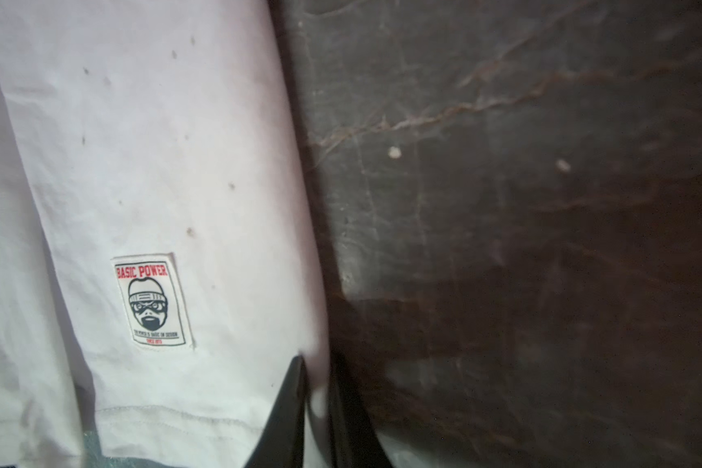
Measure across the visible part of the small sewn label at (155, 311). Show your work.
Physical size ≈ 3.7 cm
Endpoints: (140, 255), (164, 345)
Size in pixels = sqrt((164 - 140)^2 + (345 - 255)^2) = 93 px
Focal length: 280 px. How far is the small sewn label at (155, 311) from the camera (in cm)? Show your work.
Distance = focal length * physical size / size in pixels = 280 * 3.7 / 93 = 11.1 cm
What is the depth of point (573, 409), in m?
0.071
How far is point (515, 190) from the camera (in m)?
0.068
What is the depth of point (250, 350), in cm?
10.3
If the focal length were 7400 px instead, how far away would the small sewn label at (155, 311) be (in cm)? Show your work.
Distance = focal length * physical size / size in pixels = 7400 * 3.7 / 93 = 294.4 cm
